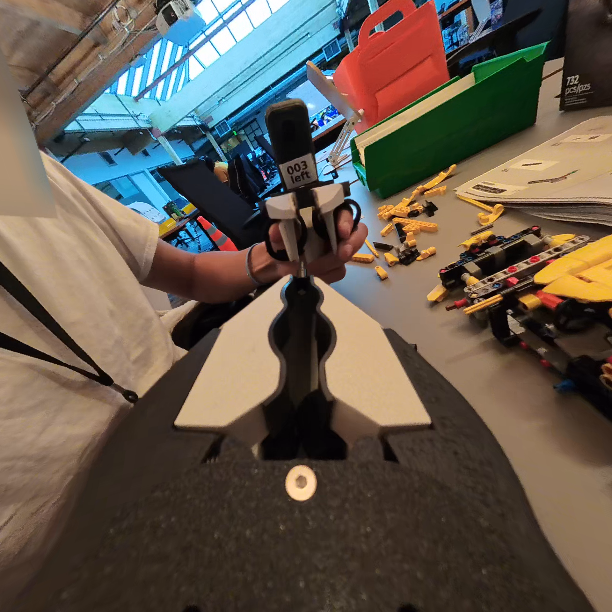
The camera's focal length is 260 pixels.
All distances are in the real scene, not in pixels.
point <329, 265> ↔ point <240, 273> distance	194 mm
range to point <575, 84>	377 mm
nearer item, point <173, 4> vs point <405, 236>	point <405, 236>
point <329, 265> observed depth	271 mm
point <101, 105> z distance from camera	4955 mm
